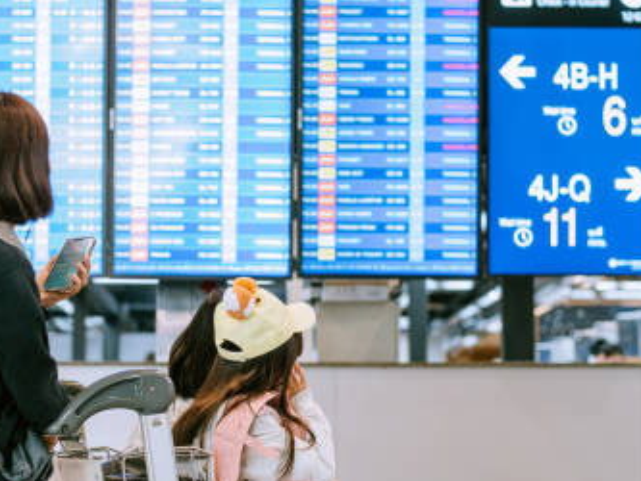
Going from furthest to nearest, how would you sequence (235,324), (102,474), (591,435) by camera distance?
1. (591,435)
2. (235,324)
3. (102,474)

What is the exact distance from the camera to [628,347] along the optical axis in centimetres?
942

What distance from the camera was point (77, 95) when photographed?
5043 millimetres

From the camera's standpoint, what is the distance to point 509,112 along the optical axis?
512 cm

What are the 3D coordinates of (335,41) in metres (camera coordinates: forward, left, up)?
(5.10, -0.06, 0.83)

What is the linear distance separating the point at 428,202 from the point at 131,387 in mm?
3062

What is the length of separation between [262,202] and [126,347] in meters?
5.07

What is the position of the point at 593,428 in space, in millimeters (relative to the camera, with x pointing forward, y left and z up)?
(4916, -1080, -743)

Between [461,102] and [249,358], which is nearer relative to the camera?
[249,358]

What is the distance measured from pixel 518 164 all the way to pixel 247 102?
1145 mm

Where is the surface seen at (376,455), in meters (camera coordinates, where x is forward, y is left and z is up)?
(4.79, -0.22, -0.83)

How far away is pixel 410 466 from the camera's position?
479 cm

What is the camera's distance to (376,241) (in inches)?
197

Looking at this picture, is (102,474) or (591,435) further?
(591,435)

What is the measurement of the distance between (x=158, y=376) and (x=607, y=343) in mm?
6827

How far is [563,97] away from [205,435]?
9.59 ft

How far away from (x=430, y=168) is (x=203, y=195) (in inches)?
36.9

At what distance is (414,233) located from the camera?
5021 millimetres

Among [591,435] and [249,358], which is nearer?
[249,358]

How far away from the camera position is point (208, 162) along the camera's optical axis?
16.5 feet

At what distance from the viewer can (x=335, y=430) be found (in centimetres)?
481

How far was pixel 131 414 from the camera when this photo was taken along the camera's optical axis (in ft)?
15.5

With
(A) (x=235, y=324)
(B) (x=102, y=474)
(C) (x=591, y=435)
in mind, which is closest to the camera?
(B) (x=102, y=474)
